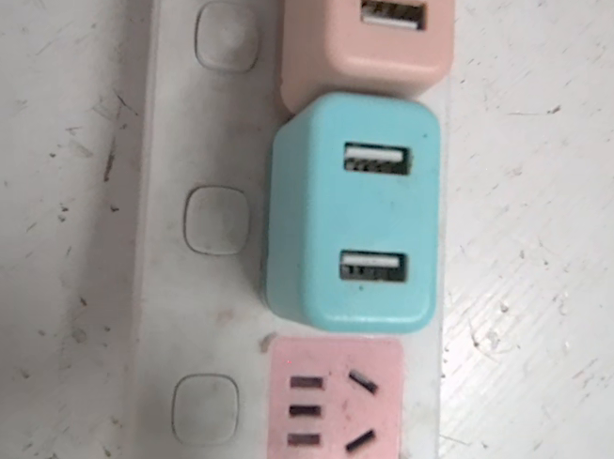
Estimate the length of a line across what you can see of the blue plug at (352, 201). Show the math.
Actual span ≈ 3.9 cm
Endpoints: (349, 332), (356, 93)
Apparent span = sqrt((356 - 349)^2 + (332 - 93)^2) = 239 px
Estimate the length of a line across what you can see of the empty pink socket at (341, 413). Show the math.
Actual span ≈ 3.3 cm
Endpoints: (269, 411), (401, 415)
Apparent span = sqrt((401 - 269)^2 + (415 - 411)^2) = 132 px
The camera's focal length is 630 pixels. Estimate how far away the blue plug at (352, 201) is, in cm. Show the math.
Distance = focal length * actual span / apparent span = 630 * 3.9 / 239 = 10.3 cm
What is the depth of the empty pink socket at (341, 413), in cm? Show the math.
Distance = focal length * actual span / apparent span = 630 * 3.3 / 132 = 15.8 cm
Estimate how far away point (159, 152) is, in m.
0.150
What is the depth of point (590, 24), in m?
0.209
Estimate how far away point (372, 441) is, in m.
0.155
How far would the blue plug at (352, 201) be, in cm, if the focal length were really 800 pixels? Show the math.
Distance = focal length * actual span / apparent span = 800 * 3.9 / 239 = 13.1 cm
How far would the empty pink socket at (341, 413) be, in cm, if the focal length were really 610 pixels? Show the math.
Distance = focal length * actual span / apparent span = 610 * 3.3 / 132 = 15.2 cm
